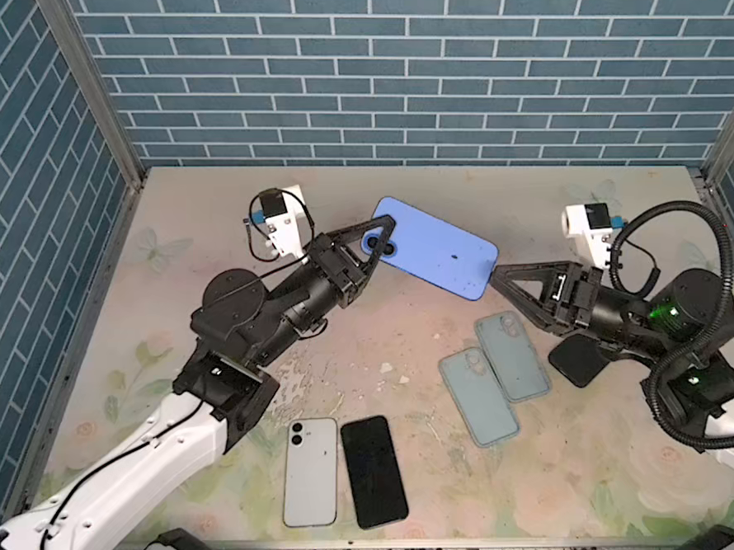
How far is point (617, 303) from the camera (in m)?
0.624
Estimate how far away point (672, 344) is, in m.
0.577
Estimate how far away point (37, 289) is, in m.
0.949
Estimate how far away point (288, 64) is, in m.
1.077
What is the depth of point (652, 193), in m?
1.230
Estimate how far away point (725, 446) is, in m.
0.553
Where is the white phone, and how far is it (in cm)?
(311, 445), 88.4 cm
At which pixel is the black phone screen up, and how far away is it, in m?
(369, 447), 0.893 m
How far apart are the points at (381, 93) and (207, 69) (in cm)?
31.4
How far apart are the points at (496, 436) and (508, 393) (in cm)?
7.1
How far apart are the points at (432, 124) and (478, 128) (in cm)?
9.1
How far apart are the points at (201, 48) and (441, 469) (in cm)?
79.1
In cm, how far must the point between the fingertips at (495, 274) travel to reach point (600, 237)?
12.5
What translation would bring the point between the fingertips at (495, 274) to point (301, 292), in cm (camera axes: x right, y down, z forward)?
-20.4, 1.5, -4.0
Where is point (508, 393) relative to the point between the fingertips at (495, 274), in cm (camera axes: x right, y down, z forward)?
6.3, 20.5, 27.4
